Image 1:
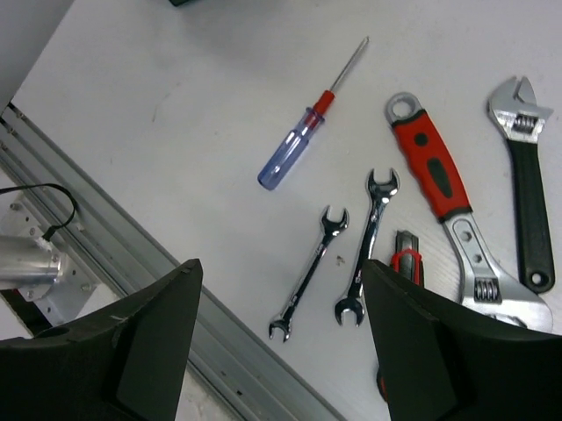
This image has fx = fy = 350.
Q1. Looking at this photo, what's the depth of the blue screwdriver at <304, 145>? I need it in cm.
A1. approximately 36.2 cm

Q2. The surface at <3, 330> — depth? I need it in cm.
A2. approximately 46.2 cm

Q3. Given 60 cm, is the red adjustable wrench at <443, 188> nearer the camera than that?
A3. yes

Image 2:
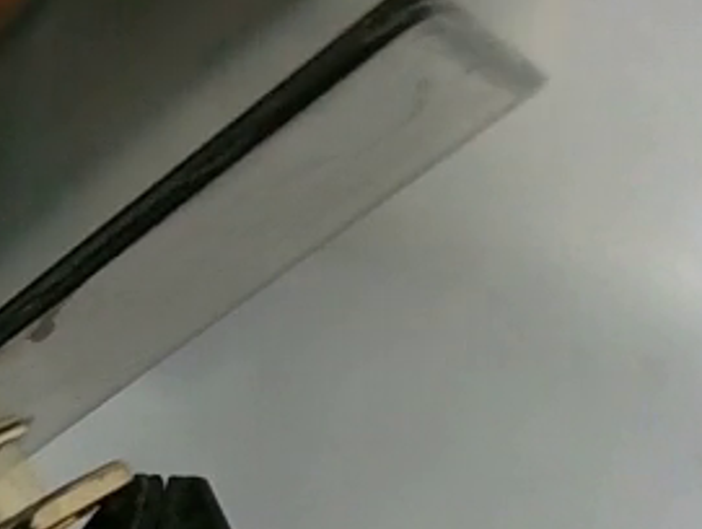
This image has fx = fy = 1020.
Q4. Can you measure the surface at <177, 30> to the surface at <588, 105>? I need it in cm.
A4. approximately 8.9 cm

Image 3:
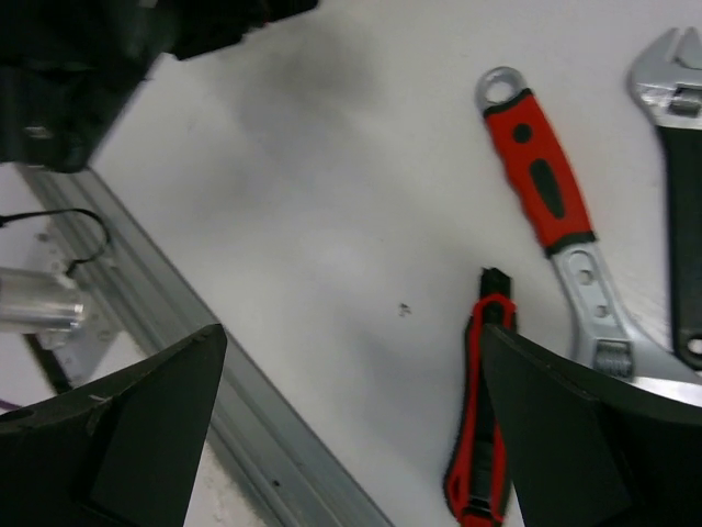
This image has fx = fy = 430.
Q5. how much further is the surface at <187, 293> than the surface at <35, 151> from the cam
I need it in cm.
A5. approximately 25.5 cm

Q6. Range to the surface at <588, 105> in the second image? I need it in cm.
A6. approximately 20.8 cm

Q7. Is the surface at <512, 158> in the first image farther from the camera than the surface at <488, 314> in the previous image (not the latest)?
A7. yes

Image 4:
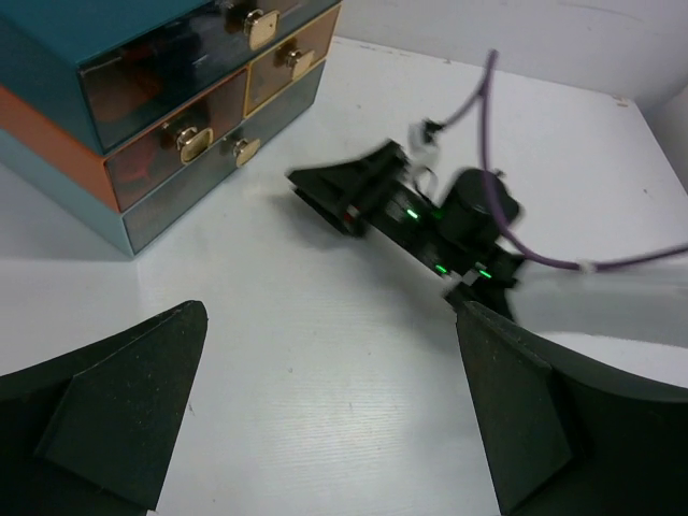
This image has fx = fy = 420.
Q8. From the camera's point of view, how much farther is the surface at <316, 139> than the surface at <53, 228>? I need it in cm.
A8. approximately 15.3 cm

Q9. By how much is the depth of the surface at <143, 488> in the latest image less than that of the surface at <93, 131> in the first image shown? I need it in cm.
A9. 36.8 cm

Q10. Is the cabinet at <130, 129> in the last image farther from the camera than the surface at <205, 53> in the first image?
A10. no

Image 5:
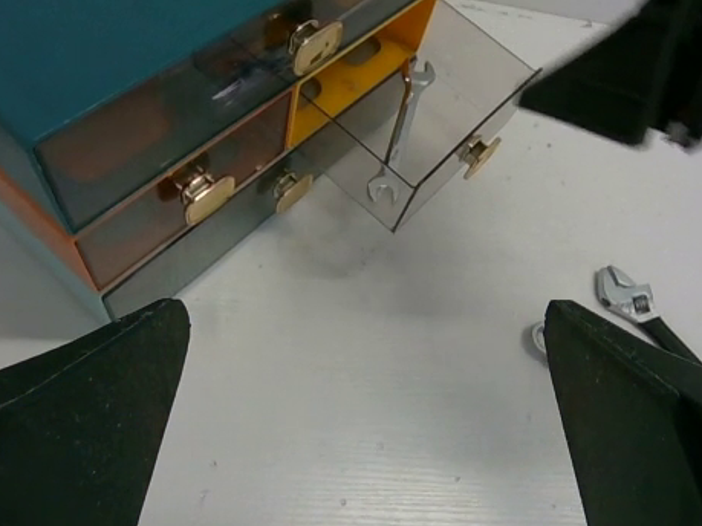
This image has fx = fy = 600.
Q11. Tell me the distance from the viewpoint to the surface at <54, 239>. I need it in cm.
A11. approximately 32.6 cm

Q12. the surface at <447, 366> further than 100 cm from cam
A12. no

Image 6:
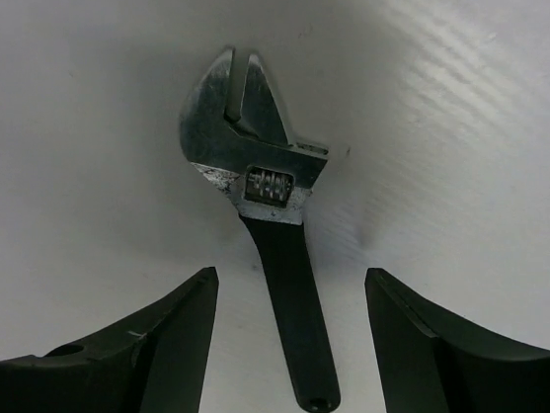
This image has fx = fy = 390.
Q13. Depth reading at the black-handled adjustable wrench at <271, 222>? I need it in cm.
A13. approximately 14.8 cm

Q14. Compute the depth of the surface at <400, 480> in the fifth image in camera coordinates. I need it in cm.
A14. approximately 42.9 cm

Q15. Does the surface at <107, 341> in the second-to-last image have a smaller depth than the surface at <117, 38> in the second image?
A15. yes

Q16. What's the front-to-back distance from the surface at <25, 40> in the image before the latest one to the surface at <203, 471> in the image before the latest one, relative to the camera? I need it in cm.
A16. approximately 15.5 cm

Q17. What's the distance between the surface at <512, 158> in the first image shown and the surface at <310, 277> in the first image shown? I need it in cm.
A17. approximately 21.5 cm

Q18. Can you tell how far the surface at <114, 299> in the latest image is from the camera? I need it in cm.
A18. approximately 18.8 cm

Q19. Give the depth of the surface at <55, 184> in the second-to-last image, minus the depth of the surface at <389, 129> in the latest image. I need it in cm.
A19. 12.5 cm

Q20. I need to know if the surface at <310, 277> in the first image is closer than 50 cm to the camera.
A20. yes

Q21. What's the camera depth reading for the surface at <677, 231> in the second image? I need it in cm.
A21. approximately 20.5 cm

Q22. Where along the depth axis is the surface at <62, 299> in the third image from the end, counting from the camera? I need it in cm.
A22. approximately 39.1 cm

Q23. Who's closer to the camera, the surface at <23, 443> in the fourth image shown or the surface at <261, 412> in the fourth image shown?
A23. the surface at <23, 443> in the fourth image shown

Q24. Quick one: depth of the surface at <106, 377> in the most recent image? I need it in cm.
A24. approximately 6.3 cm

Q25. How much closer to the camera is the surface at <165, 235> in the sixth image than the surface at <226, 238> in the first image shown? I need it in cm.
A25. 21.9 cm

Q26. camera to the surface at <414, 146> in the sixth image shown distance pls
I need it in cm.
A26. approximately 13.5 cm

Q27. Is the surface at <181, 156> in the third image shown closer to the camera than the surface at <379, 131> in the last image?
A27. no

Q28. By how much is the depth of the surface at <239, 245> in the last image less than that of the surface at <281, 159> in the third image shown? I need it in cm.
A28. 20.9 cm

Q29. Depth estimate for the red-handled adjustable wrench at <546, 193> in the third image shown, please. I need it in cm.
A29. approximately 25.7 cm

